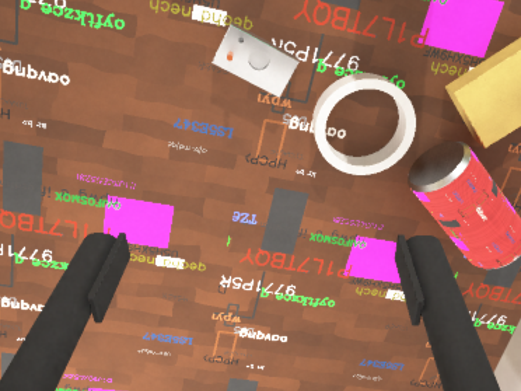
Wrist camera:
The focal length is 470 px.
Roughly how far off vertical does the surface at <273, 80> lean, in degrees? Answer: 90
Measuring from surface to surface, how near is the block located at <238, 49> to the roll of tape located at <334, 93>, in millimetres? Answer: 37
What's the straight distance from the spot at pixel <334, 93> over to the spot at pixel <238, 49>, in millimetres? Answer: 92
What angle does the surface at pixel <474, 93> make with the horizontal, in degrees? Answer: 0
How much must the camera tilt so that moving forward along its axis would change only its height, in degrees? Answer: 27
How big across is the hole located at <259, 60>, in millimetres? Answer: 18
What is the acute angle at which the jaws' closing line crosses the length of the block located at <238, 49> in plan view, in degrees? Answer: 29
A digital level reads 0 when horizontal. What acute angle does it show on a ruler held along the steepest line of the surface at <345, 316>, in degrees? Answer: 0
